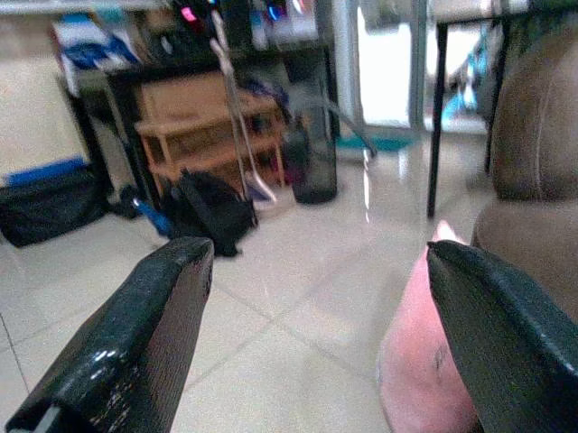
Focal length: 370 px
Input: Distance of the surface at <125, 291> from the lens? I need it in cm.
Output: 6.8
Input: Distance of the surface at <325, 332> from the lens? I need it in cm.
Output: 96.4
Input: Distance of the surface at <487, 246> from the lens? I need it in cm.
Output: 62.3
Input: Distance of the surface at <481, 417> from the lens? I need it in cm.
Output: 7.8
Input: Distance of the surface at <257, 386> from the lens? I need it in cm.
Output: 85.2
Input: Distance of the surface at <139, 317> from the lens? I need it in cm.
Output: 6.2
